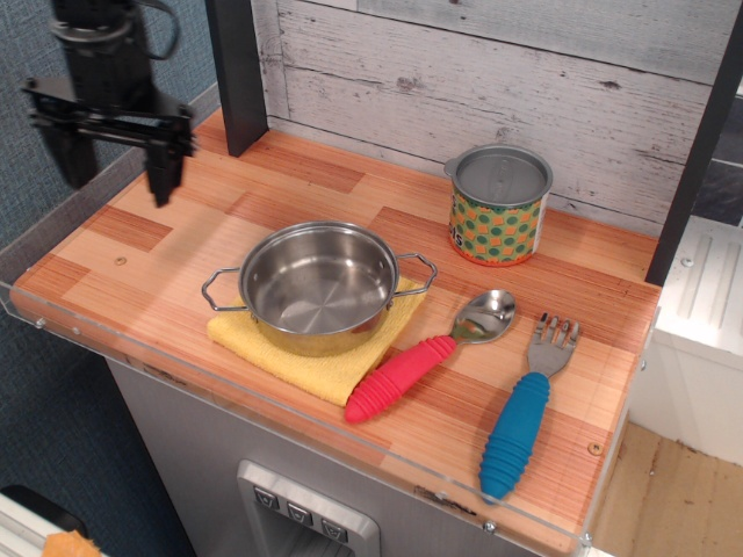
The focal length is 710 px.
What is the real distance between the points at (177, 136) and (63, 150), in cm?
7.0
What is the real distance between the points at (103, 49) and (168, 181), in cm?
8.7
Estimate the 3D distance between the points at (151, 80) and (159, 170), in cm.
5.5
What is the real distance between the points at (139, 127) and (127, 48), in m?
0.05
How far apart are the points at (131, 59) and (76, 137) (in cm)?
6.8
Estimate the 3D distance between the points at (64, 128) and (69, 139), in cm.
0.9
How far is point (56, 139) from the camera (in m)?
0.42
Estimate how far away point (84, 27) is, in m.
0.36
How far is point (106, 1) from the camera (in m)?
0.36
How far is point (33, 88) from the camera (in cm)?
40.7
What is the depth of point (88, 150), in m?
0.45
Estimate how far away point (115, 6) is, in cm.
36.8
